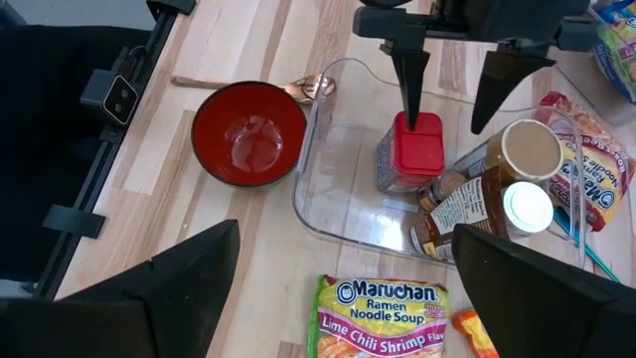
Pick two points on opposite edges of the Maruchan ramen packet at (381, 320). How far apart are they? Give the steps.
True size ≈ 12.9 cm
Edge pixels: (311, 316), (447, 324)
Size in the image = √((447 - 311)² + (324 - 316)²) = 136 px
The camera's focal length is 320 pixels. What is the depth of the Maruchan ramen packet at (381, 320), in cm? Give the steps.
Depth = focal length · true size / size in the image = 320 · 12.9 / 136 = 30.4 cm
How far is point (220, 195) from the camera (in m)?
0.368
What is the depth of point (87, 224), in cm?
34.0
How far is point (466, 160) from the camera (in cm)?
34.6
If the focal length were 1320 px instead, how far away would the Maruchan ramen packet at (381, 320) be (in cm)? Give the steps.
Depth = focal length · true size / size in the image = 1320 · 12.9 / 136 = 125.2 cm
